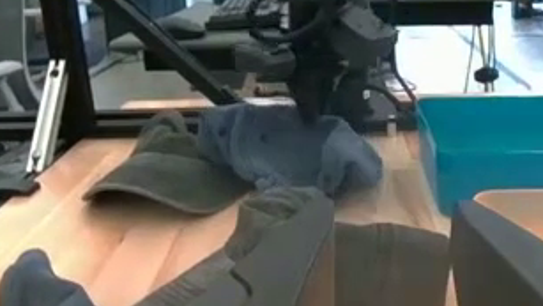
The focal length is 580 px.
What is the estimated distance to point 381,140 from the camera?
28.26 inches

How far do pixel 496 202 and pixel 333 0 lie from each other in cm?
22.4

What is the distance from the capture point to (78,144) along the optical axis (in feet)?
2.549

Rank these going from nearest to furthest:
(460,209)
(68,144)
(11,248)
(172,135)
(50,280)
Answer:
(460,209)
(50,280)
(11,248)
(172,135)
(68,144)

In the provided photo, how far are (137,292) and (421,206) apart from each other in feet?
0.879

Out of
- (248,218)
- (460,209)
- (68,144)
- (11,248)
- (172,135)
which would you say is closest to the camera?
(460,209)

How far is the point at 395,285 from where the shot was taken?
1.263ft

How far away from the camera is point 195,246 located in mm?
505

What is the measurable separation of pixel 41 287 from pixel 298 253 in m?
0.333

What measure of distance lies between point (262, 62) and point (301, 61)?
5.0 cm

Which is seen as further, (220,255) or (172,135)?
(172,135)

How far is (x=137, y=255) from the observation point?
1.641ft

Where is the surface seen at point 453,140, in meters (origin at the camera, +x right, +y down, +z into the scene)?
(0.220, -0.015, 0.667)

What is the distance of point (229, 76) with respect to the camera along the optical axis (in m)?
1.063

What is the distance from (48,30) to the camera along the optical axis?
2.453 ft

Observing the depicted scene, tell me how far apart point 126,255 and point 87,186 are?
0.169 m

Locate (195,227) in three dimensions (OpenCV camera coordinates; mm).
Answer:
(-67, 67, 540)

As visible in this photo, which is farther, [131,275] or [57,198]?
[57,198]

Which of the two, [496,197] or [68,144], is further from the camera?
[68,144]

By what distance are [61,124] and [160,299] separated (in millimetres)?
427

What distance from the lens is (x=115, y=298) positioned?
1.458 feet

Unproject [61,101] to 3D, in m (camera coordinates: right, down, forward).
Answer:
(-0.259, -0.065, 0.751)

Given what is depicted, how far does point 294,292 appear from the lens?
68mm
